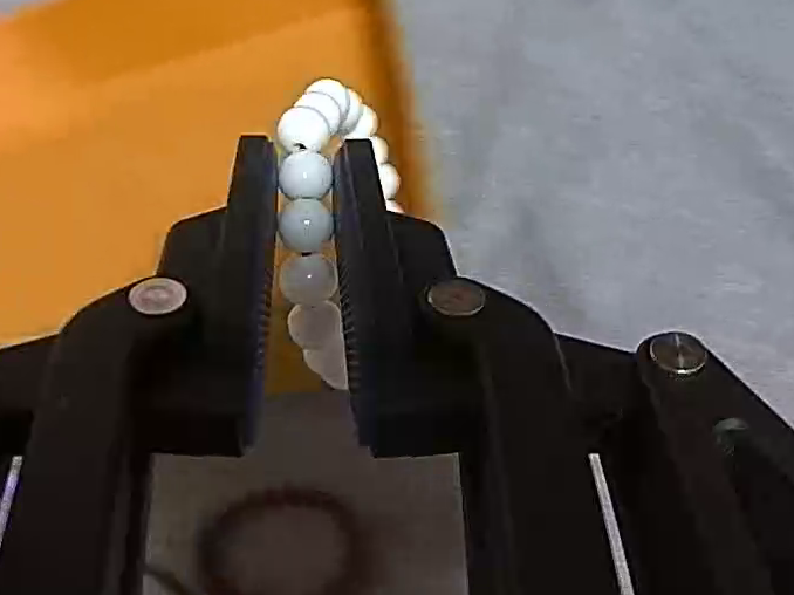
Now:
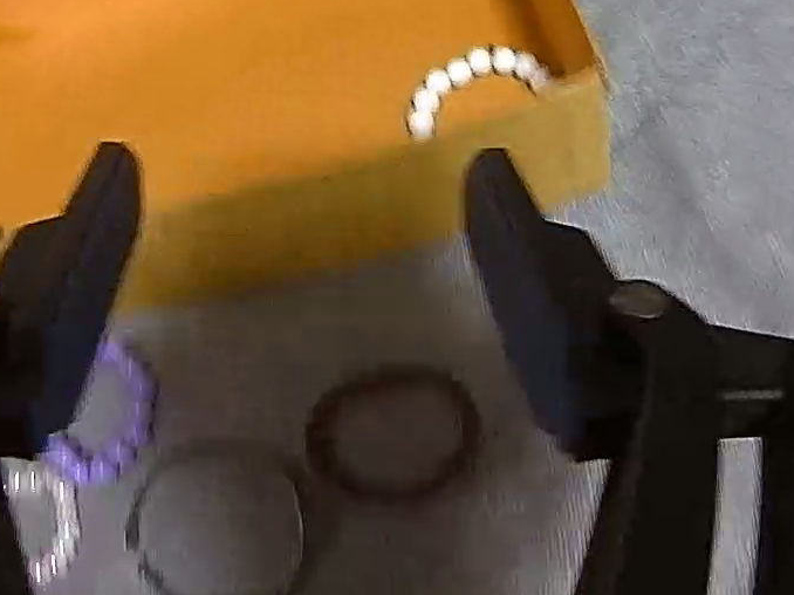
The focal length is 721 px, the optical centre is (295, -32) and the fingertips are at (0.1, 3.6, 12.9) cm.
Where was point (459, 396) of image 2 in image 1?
[341, 516]
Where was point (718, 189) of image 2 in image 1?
[599, 282]
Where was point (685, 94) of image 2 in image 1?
[562, 187]
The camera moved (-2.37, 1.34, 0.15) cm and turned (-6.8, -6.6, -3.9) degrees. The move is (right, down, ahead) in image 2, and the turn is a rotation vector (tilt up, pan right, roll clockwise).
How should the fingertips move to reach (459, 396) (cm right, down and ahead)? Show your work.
Same point in image 1: (341, 516)
Lens distortion: too large to triangulate
Depth: about 18.6 cm
Right of the camera: about 5.0 cm
Down from the camera: about 12.9 cm
From the fingertips = (right, down, depth) - fingertips = (5.0, 12.9, 18.6) - (0.1, 3.6, 12.9) = (4.9, 9.3, 5.7) cm
Between the fingers? no
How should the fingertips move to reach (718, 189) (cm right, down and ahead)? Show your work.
Same point in image 1: (599, 282)
Lens distortion: too large to triangulate
Depth: about 20.1 cm
Right of the camera: about 14.0 cm
Down from the camera: about 7.3 cm
From the fingertips = (right, down, depth) - fingertips = (14.0, 7.3, 20.1) - (0.1, 3.6, 12.9) = (13.9, 3.7, 7.2) cm
Between the fingers? no
